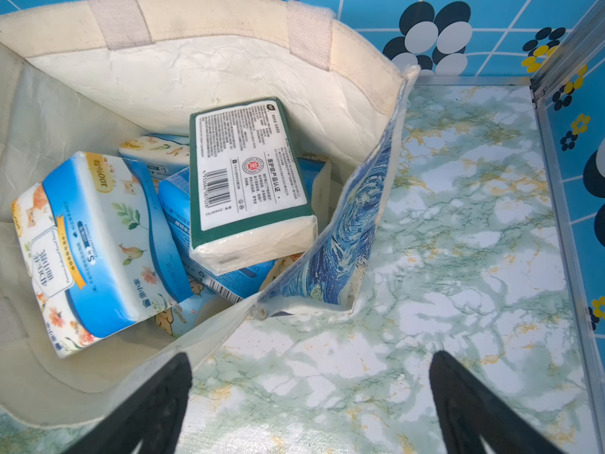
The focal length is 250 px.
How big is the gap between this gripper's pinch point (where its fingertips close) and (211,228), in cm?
12.6

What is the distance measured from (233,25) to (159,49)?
0.075 meters

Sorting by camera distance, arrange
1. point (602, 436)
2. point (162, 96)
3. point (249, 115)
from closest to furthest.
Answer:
point (249, 115) < point (162, 96) < point (602, 436)

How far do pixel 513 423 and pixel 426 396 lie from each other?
0.360 m

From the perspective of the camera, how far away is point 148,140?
32.1cm

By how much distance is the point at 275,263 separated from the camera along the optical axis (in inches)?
9.45

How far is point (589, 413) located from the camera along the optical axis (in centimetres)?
33.6

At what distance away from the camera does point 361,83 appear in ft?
0.548

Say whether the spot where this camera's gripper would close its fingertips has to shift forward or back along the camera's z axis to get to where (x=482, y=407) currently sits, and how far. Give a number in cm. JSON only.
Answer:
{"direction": "back", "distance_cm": 2.9}

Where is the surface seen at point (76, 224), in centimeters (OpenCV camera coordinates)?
(-16.8, -0.2, 19.0)

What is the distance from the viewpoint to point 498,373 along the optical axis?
354mm

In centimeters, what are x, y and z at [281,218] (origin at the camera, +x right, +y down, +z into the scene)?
(-1.5, -0.6, 19.0)

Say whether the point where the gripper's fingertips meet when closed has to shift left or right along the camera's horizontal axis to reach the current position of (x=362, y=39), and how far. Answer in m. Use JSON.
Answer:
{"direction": "right", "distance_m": 0.035}

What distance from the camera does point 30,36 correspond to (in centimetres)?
19.8

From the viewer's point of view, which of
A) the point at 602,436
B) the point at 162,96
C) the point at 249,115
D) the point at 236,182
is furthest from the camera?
the point at 602,436

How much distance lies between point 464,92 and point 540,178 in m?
0.195

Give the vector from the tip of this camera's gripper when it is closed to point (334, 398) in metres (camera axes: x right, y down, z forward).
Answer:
(0.043, 0.175, 0.264)

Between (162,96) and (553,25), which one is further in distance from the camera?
(553,25)

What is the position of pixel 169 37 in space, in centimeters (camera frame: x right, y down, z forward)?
(-11.2, -14.9, 21.1)

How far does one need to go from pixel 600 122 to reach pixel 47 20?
2.291 ft

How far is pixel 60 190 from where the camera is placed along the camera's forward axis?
19.4cm

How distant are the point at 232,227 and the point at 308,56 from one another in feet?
0.427

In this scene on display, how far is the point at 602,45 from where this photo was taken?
395mm

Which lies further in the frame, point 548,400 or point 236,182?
point 548,400

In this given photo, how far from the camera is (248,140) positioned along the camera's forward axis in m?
0.218

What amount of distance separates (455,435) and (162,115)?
33.3cm

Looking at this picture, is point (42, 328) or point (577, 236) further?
point (577, 236)
